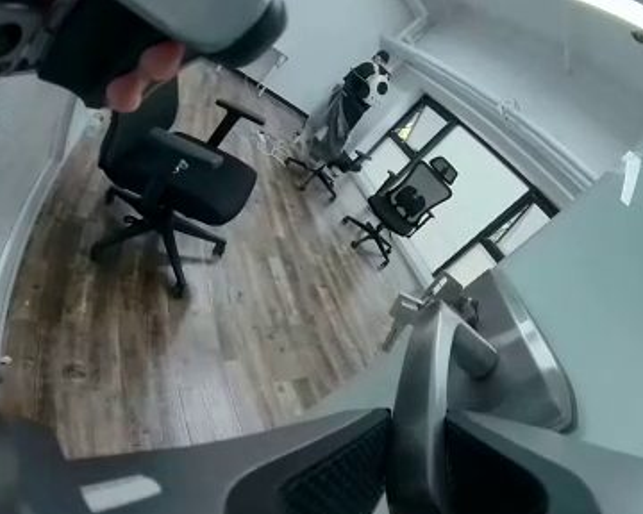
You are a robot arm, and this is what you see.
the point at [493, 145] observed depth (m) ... 2.48
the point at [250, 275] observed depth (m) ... 1.59
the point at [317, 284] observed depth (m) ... 1.86
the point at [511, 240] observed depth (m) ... 2.31
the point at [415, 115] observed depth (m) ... 3.50
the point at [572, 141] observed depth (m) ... 1.68
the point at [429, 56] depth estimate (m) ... 2.84
